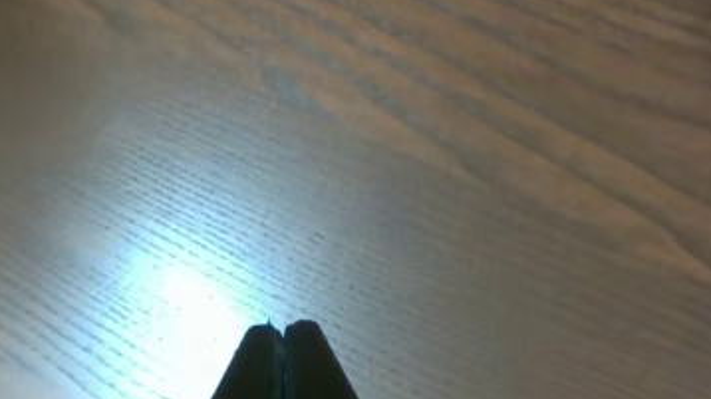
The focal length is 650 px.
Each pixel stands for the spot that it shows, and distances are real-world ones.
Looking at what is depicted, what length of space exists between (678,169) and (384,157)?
0.112 metres

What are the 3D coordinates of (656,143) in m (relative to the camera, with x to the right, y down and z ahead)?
(0.115, -0.022, 0.262)

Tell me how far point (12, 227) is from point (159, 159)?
91mm

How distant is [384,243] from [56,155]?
0.165 m

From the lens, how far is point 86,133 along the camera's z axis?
0.298 m

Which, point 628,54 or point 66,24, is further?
point 66,24

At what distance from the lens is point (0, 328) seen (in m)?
0.323

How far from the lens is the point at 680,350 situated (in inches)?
10.75

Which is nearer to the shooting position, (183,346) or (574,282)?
(574,282)

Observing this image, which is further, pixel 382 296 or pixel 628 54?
pixel 382 296

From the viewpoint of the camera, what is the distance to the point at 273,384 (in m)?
0.075

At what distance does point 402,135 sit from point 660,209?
102 mm

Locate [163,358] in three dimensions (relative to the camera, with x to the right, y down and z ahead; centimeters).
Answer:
(-9.3, 7.6, 30.9)

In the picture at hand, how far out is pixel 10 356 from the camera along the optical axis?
1.063 ft

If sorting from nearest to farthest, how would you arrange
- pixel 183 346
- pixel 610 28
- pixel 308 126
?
pixel 610 28, pixel 308 126, pixel 183 346

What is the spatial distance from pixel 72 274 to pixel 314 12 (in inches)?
6.90

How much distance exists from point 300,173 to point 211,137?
45 millimetres

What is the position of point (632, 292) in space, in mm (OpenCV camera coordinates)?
(107, 36, 272)

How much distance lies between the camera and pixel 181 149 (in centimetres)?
29.2

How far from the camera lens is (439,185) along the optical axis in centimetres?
27.7

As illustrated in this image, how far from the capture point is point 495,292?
0.280 meters

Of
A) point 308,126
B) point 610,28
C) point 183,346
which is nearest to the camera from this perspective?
point 610,28

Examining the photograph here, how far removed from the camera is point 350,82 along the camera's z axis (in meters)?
0.275
